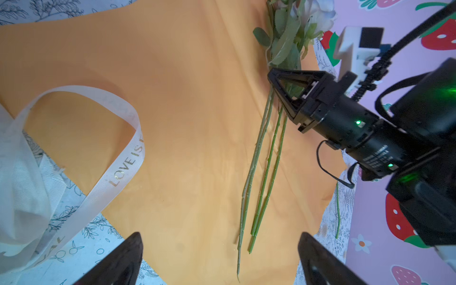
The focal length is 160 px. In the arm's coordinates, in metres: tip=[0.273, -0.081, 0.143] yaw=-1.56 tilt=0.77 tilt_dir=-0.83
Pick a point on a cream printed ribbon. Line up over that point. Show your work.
Cream printed ribbon: at (123, 163)
Spot straight below the gripper: (158, 193)
Gap right in the picture ≈ -0.039 m
Gap up in the picture ≈ 0.038 m
Picture right, in the arm's axes = (cos(yaw), sin(yaw)) = (cos(-1.56), sin(-1.56)) = (0.011, -1.000)
Picture up, in the arm's axes = (-sin(yaw), cos(yaw)) = (1.000, 0.011)
Move = gap right * picture right + gap up * picture up = -0.039 * (0.011, -1.000) + 0.038 * (1.000, 0.011) = (0.038, 0.039) m
Target = tip + move = (0.273, -0.081) + (0.038, 0.039) = (0.311, -0.042) m
Distance to move = sqrt(0.038^2 + 0.039^2) = 0.054 m
Already lined up (within 0.02 m)? 0.054 >= 0.02, so no
